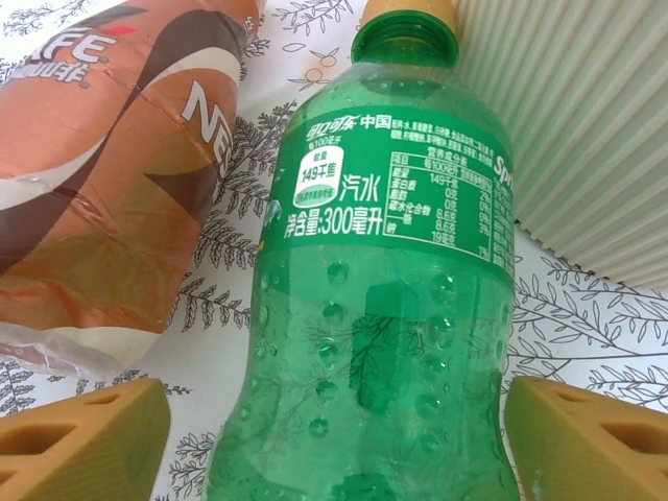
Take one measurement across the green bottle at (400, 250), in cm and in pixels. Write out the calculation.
Physical span ≈ 5.4 cm
Endpoints: (259, 250), (514, 250)
Span in pixels = 514 − 259 = 255 px
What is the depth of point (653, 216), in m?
0.093
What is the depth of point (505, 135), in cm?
9.5
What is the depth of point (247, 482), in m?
0.072
